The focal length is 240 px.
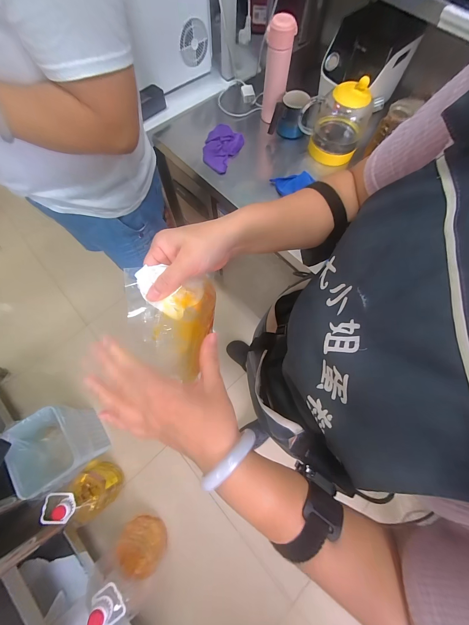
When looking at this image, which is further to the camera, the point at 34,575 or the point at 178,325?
the point at 34,575

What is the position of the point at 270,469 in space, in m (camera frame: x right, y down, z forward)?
(0.034, 0.149, 0.231)

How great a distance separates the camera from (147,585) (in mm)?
936

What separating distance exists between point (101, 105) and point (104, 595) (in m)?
1.212

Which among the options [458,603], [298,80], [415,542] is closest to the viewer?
[458,603]

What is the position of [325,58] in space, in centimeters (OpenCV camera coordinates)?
(27.3, -76.2, 73.2)

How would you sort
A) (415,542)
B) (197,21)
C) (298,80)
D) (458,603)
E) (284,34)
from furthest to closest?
(298,80) → (197,21) → (284,34) → (415,542) → (458,603)

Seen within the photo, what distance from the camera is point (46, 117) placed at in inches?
15.20

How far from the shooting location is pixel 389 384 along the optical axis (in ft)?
0.637

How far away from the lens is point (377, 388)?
0.663ft

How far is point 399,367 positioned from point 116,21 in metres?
0.574

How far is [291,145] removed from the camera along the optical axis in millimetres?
795

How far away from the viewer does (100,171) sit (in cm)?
56.4

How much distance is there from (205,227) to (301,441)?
0.850 ft

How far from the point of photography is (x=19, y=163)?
0.491 meters

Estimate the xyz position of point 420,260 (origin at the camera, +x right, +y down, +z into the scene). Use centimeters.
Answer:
(14.1, -3.9, 18.5)

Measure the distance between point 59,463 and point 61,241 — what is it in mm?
1550

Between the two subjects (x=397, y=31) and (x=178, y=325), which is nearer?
(x=178, y=325)

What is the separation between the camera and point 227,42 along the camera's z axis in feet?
2.807

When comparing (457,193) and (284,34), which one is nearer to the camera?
(457,193)

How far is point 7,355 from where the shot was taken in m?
2.021

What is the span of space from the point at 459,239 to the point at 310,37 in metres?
1.282

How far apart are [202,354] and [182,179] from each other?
0.833m
